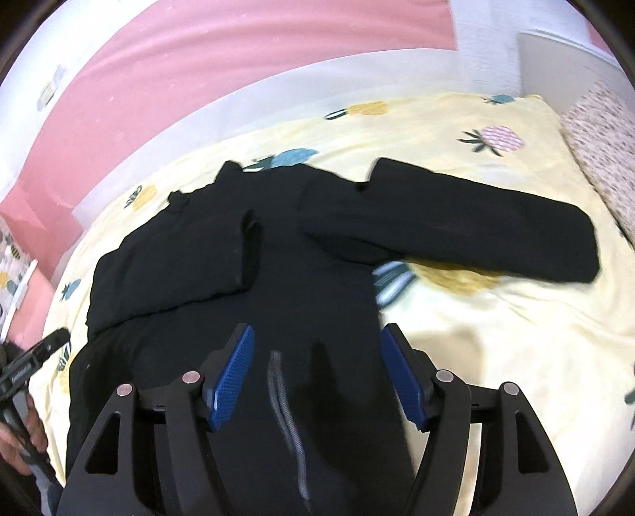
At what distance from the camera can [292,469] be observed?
13.7 cm

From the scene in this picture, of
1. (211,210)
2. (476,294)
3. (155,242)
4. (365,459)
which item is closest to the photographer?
(365,459)

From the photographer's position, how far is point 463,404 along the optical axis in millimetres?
55

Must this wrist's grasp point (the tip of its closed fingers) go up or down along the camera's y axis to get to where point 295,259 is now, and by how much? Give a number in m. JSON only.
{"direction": "up", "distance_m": 0.045}

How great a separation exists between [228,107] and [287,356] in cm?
72.2

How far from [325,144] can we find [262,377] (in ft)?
1.632

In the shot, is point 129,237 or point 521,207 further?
point 129,237

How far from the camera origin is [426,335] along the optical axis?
0.684 ft

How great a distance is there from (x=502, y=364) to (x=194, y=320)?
1.090ft

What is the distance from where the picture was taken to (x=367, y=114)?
56.1 cm

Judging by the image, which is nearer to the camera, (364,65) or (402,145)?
(402,145)

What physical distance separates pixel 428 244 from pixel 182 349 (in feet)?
0.937

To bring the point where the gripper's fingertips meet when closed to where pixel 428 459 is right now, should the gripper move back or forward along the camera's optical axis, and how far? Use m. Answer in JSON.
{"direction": "back", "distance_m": 0.087}

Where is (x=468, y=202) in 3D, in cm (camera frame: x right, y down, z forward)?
(19.5, -8.3, 25.9)

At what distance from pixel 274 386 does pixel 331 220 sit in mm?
182

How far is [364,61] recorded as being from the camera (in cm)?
50.9

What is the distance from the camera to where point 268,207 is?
1.168ft

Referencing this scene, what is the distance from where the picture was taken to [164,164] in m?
0.691

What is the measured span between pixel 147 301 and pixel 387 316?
0.308 meters

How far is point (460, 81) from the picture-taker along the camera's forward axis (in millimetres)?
521

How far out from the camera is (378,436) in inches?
5.66

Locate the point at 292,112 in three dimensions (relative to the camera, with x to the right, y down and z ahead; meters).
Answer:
(-0.069, -0.464, 0.627)

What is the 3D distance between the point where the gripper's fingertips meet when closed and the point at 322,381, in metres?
0.074

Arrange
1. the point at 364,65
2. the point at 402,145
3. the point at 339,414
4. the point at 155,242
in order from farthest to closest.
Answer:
1. the point at 364,65
2. the point at 402,145
3. the point at 155,242
4. the point at 339,414

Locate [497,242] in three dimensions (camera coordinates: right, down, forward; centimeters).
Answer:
(20.2, -2.7, 21.6)

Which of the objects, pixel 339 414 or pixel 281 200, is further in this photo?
pixel 281 200

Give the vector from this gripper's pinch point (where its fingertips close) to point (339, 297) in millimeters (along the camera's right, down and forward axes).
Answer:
(22, -8, 103)
